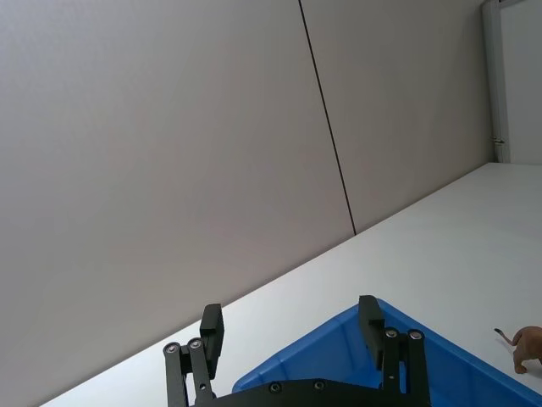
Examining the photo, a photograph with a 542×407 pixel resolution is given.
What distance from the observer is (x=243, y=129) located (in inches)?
20.39

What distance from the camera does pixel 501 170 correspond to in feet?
2.403

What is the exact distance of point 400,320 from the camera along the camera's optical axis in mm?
316

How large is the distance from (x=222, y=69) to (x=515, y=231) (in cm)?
51.7

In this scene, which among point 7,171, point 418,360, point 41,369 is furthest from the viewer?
point 41,369

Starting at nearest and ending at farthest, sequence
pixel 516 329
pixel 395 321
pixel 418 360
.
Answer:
pixel 418 360 < pixel 395 321 < pixel 516 329

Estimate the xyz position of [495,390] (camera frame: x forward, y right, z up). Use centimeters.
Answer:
(24.2, 16.3, -14.0)

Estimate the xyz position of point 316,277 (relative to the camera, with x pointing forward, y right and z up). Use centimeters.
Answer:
(54.9, 7.2, -13.0)

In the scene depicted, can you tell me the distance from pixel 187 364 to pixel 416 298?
15.07 inches

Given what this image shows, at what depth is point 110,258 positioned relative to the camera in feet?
1.476

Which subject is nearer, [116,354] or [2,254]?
[2,254]

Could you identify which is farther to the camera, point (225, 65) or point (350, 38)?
point (350, 38)

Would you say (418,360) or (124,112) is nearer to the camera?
(418,360)

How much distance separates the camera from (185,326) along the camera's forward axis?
0.515 meters

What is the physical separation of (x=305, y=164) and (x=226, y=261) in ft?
0.687

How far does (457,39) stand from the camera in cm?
67.8

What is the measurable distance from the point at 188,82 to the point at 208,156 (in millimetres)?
108

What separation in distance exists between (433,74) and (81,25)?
61.9 cm

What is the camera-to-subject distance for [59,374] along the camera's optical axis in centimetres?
44.0

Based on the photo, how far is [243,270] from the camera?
1.806 feet

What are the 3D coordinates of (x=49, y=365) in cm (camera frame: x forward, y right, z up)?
(43.3, -29.2, -21.8)

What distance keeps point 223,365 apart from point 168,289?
142 millimetres

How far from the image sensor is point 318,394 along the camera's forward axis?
0.361 ft
